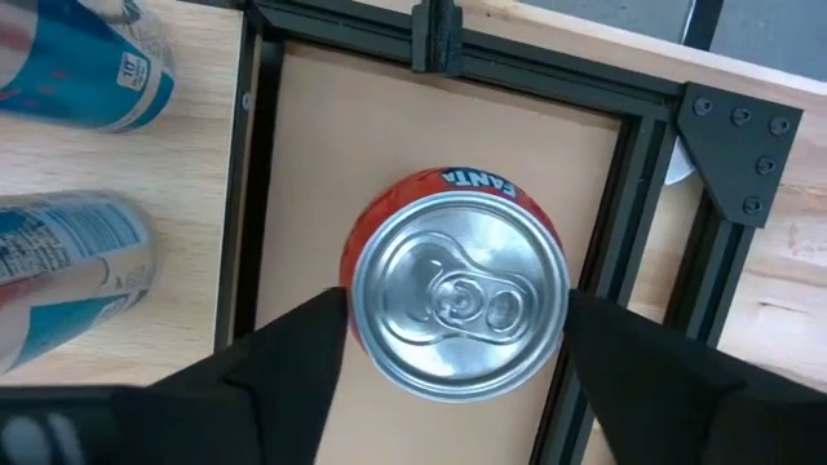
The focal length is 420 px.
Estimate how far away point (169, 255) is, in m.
0.182
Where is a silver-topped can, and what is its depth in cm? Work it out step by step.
Position in the image: (455, 271)
Opposite edges: (351, 315), (561, 252)
Size in the image = sqrt((561 - 351)**2 + (315 - 252)**2) = 219 px
Real size ~ 5.4 cm
Depth = focal length * real size / size in the image = 420 * 5.4 / 219 = 10.4 cm
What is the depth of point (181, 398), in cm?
4.4
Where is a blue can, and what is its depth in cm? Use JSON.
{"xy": [87, 76], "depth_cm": 13.0}
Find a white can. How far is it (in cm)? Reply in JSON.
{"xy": [79, 252], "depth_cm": 13.6}
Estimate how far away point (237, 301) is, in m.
0.200
